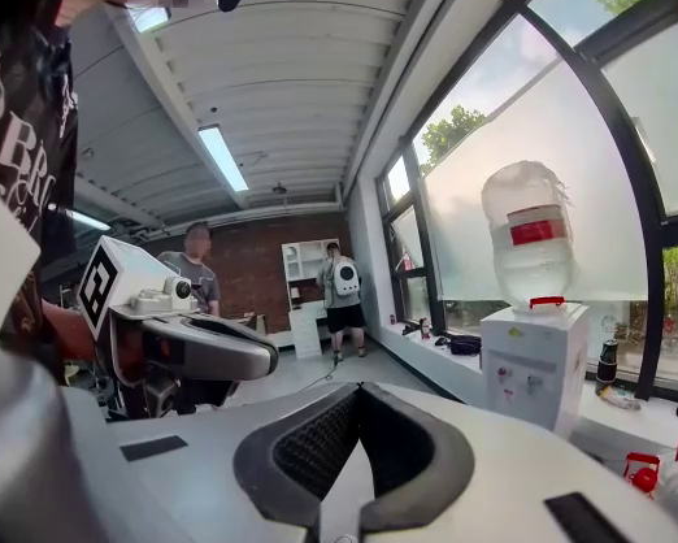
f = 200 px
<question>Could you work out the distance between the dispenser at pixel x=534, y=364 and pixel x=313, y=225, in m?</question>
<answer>about 3.71 m</answer>
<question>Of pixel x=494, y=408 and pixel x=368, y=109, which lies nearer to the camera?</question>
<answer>pixel x=494, y=408</answer>
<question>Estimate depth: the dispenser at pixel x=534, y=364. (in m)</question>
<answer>about 0.36 m</answer>
